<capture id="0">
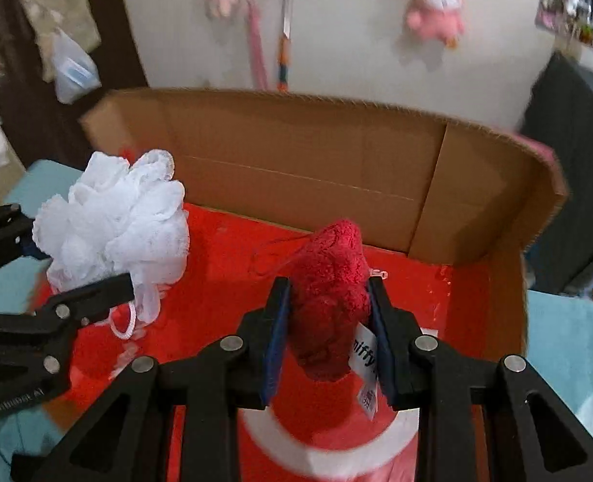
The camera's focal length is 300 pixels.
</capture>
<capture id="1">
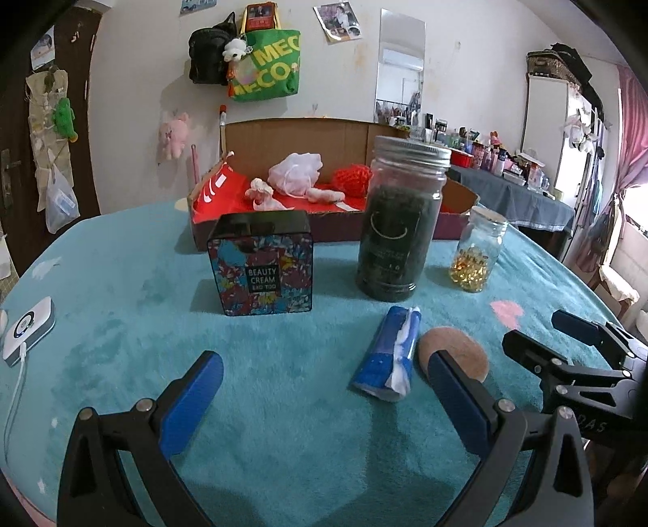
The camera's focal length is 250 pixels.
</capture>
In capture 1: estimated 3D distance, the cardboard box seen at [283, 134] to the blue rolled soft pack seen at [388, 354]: 434 millimeters.
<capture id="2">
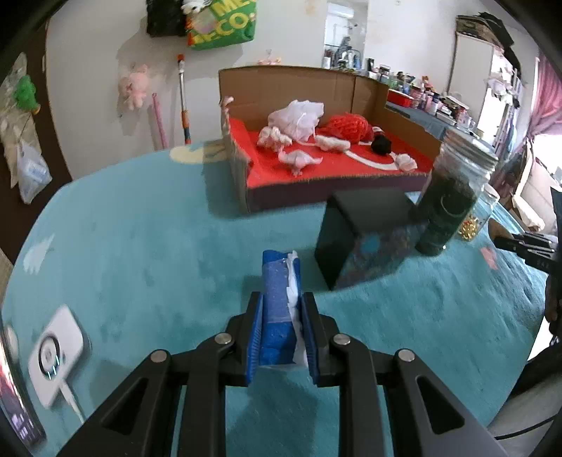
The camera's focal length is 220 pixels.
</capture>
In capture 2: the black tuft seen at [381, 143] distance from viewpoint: 333 millimeters.
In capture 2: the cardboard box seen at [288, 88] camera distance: 336 millimeters.
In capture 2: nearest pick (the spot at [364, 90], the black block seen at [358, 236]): The black block seen at [358, 236].
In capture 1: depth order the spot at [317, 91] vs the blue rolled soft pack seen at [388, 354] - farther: The spot at [317, 91].
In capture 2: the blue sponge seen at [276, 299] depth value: 116 millimeters.
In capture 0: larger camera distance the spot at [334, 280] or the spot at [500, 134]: The spot at [500, 134].
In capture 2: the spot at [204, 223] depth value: 207 millimeters.
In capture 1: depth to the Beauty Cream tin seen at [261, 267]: 159 millimeters.
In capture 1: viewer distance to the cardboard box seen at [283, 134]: 408 millimeters.
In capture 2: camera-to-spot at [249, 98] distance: 333 millimeters.
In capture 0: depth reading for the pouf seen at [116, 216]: 113 millimeters.
